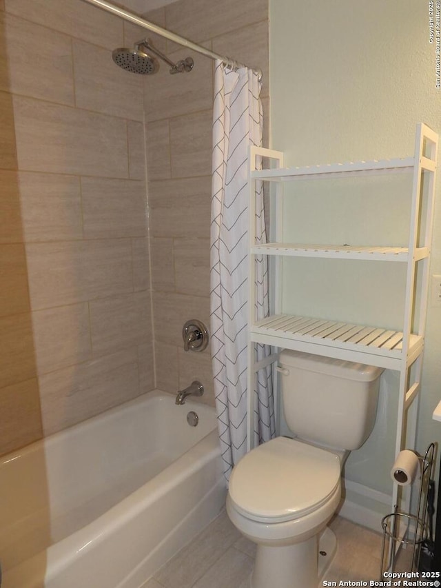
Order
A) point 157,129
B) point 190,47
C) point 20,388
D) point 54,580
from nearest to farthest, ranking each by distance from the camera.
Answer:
point 54,580
point 190,47
point 20,388
point 157,129

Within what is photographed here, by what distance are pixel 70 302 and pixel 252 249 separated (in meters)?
0.94

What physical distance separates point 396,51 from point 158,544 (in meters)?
2.08

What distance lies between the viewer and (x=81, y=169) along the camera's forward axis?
6.72 feet

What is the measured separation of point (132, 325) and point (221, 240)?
867 mm

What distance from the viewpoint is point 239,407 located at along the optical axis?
6.25ft

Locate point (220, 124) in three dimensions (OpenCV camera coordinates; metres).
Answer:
(0.00, -0.69, 1.72)

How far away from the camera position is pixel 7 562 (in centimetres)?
169

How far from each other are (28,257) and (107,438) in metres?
1.01

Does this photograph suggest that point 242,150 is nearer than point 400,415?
No

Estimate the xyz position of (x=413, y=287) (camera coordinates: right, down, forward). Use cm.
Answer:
(69, -2, 151)

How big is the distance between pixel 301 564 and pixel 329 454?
39 cm

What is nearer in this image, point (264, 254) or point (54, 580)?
point (54, 580)

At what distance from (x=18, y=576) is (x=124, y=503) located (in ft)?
1.32

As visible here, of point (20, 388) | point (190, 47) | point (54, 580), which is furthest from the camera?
point (20, 388)

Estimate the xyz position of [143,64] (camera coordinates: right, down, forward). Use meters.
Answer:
(-0.30, -0.91, 1.67)

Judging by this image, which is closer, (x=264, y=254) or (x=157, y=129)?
(x=264, y=254)

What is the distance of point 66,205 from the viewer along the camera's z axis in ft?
6.54

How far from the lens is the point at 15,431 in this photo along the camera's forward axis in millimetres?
1895

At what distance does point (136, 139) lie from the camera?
90.6 inches

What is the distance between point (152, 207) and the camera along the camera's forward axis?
2.39m

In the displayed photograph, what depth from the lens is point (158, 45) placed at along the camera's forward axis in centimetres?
220

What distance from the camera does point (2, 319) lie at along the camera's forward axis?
1797 mm
